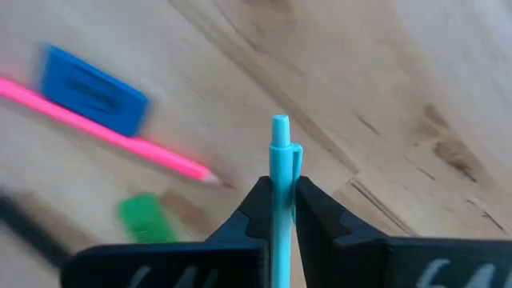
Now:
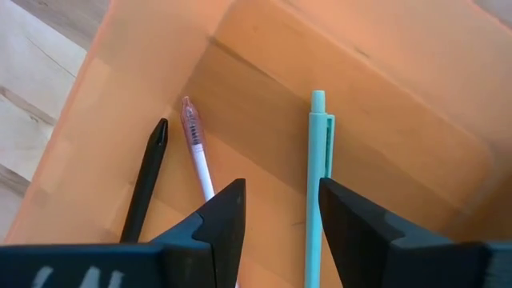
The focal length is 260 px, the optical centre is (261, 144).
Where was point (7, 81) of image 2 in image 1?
out of view
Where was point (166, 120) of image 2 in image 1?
out of view
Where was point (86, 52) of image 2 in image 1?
out of view
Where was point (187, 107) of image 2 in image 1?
out of view
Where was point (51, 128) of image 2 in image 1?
out of view
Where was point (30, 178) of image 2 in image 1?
out of view
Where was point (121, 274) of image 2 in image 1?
on the gripper
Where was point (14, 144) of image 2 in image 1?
out of view
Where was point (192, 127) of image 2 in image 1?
out of view
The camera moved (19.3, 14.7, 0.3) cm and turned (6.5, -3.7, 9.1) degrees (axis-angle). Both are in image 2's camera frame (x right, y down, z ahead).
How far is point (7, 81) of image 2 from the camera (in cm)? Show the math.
Same point in image 1: out of view, so can't triangulate
Depth by eye ≈ 14.3 cm
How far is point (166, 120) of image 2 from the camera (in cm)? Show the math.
Same point in image 1: out of view, so can't triangulate
Depth by eye ≈ 14.2 cm
